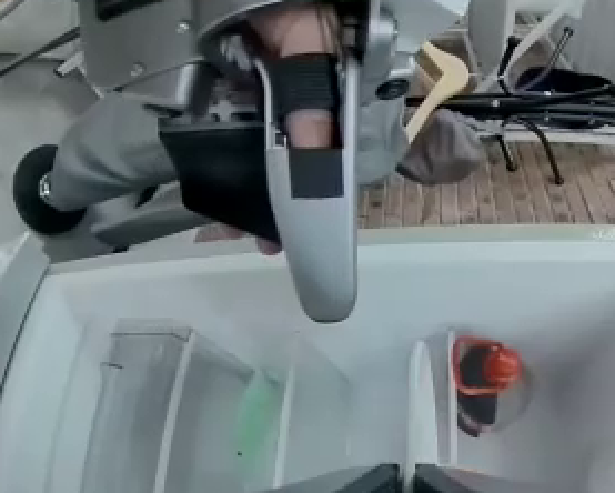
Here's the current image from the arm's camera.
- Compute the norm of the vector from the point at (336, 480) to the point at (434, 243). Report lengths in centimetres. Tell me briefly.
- The distance of the point at (336, 480) from the point at (434, 243) is about 22.8 centimetres.
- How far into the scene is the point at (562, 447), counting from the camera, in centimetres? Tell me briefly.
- Looking through the camera, the point at (562, 447) is about 38.8 centimetres away.
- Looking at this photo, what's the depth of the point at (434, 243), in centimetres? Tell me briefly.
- In camera coordinates, the point at (434, 243) has a depth of 27.6 centimetres.
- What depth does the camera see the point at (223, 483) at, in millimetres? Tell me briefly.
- The range from the camera to the point at (223, 483) is 522 millimetres.
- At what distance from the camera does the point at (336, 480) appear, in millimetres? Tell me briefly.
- Along the camera's viewing axis, the point at (336, 480) is 86 millimetres out.
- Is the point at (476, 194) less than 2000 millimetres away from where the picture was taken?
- yes
